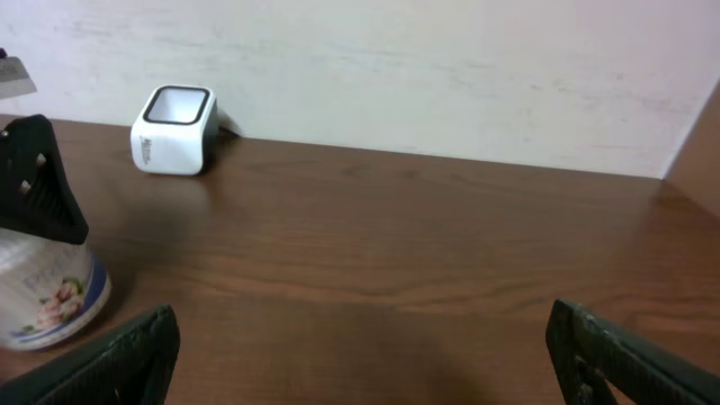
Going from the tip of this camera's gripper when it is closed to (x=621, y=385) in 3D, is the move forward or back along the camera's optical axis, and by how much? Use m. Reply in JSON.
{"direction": "back", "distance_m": 0.026}

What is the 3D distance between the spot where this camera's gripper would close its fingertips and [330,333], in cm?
21.1

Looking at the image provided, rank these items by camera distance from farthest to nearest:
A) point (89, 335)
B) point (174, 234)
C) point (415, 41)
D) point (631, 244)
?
point (415, 41)
point (631, 244)
point (174, 234)
point (89, 335)

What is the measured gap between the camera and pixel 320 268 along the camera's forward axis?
1.170 feet

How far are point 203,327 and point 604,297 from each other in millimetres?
377

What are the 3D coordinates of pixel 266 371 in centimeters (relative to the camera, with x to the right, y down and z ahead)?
(-6.4, 12.2, 25.9)

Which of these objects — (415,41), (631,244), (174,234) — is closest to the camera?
(174,234)

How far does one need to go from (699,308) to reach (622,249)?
0.09 metres

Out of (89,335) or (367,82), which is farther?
(367,82)

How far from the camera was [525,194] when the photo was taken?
21.24 inches

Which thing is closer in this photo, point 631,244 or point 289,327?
point 289,327

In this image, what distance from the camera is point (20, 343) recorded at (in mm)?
227

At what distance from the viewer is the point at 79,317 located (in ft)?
0.80

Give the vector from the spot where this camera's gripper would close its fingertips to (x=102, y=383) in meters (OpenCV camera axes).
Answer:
(-0.048, 0.000, -0.026)

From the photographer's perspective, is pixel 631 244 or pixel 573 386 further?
pixel 631 244

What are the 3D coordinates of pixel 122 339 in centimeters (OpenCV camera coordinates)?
(-4.9, 2.9, 7.5)

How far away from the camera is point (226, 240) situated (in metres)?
0.38

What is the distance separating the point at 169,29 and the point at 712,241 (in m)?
0.80

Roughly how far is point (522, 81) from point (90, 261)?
1.936 ft

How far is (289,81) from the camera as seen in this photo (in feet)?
1.85

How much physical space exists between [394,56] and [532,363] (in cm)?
44.1

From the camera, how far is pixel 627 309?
35.0 centimetres

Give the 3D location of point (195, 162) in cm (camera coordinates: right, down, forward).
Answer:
(-20.8, -5.0, 46.9)

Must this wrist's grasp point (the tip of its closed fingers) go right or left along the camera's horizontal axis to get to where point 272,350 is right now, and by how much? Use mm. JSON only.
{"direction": "left", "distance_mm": 63}

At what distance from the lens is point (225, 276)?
33.5 centimetres

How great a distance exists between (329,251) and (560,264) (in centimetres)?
25.5

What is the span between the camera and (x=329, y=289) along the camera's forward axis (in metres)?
0.33
